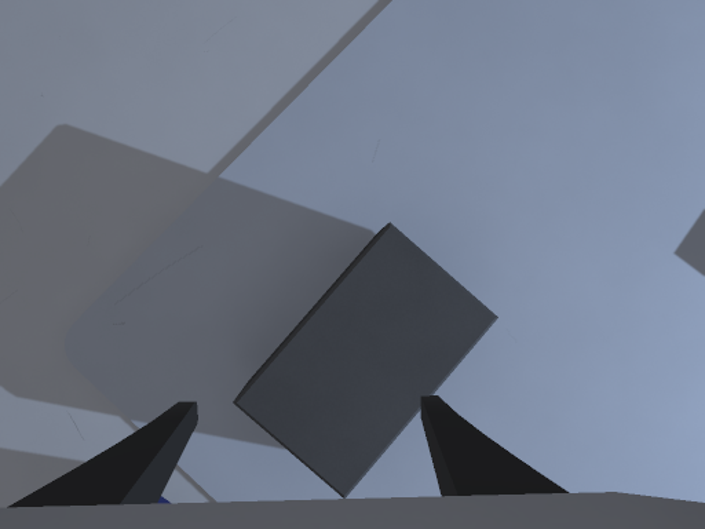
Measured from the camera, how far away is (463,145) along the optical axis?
25.7cm

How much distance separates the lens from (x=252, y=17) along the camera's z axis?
25.6cm

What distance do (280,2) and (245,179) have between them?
8.0cm

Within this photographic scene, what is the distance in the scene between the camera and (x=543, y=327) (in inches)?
10.12

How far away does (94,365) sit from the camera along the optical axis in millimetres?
247

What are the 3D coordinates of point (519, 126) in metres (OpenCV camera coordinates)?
(0.074, -0.061, 0.259)

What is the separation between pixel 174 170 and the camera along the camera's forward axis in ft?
0.83

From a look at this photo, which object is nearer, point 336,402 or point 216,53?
point 336,402

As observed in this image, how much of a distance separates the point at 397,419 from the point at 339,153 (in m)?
0.12

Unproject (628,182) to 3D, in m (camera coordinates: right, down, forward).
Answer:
(0.123, -0.037, 0.261)

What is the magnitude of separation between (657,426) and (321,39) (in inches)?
8.92

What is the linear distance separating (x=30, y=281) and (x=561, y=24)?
0.26 m

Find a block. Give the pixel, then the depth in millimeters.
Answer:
[365, 360], 206 millimeters

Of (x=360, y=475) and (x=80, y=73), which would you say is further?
(x=80, y=73)

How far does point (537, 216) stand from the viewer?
0.848 feet

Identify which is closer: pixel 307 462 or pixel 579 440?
pixel 307 462

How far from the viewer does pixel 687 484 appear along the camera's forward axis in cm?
25.9

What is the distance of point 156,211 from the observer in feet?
0.83
